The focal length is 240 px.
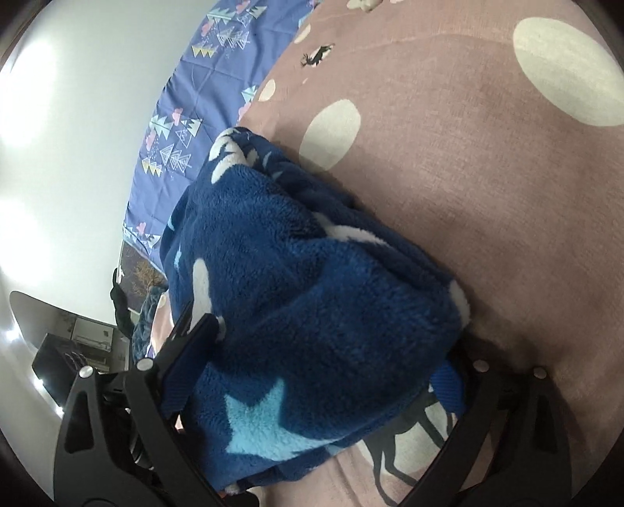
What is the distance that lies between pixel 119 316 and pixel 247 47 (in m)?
1.70

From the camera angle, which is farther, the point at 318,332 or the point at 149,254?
the point at 149,254

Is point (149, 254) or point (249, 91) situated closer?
point (249, 91)

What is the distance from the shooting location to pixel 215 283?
113 mm

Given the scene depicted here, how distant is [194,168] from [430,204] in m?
1.03

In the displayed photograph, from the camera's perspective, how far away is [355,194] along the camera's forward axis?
5.13 inches

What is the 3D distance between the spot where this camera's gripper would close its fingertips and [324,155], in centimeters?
10.7

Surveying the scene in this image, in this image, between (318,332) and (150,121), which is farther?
(150,121)

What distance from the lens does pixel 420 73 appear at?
0.10 meters

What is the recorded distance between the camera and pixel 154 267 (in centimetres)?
109.0

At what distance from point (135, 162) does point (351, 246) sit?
133.7cm

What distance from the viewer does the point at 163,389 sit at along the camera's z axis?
0.193 ft

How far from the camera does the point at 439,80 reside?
0.294ft

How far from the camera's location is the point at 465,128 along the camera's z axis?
80mm

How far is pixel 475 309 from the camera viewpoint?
2.80 inches

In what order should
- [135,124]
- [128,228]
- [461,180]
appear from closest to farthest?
[461,180]
[135,124]
[128,228]

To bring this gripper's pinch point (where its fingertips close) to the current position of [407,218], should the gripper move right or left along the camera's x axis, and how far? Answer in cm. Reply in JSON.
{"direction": "right", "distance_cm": 4.1}

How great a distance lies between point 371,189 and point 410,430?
0.405 ft

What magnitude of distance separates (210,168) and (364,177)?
0.370ft

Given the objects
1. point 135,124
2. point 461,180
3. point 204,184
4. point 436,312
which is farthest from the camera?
point 135,124

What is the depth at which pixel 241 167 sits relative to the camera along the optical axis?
123 millimetres

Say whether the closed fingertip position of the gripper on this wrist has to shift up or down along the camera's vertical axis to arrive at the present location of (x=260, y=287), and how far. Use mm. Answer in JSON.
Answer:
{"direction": "up", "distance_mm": 21}

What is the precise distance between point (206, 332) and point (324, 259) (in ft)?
0.20

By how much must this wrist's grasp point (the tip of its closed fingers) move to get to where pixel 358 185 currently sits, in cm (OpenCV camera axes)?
(2.5, -7.1, 0.0)

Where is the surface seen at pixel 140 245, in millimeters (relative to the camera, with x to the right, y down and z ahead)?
(-905, -7, 1026)

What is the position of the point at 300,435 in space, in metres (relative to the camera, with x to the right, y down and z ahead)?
(-0.004, 0.063, 0.062)

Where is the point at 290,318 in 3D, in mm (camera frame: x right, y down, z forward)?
(-7, 23, 76)
